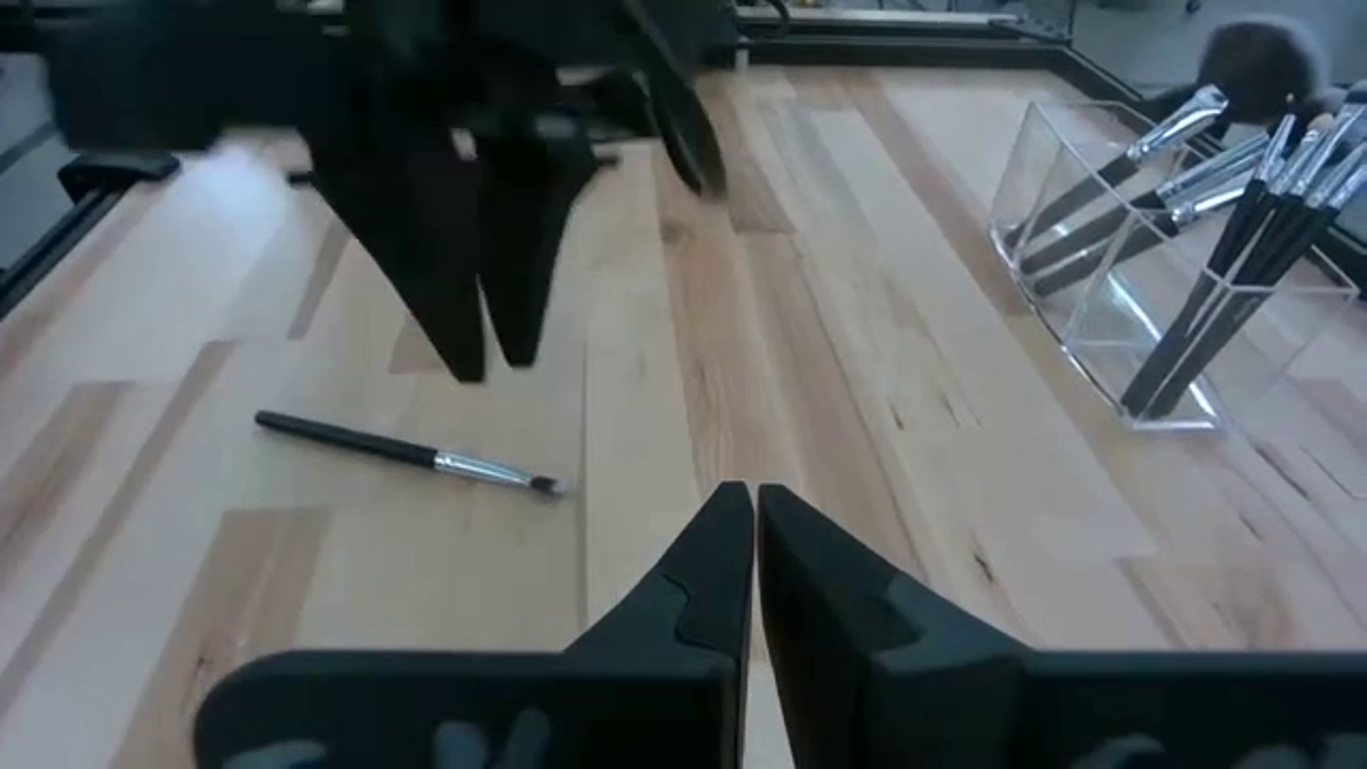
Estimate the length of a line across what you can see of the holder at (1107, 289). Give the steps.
Real size ≈ 18.1 cm
Edges: (1010, 161), (1278, 383)
Apparent size = sqrt((1278 - 1010)^2 + (383 - 161)^2) = 348 px
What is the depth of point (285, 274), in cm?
35.8
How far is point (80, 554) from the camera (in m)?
0.237
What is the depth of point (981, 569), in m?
0.253
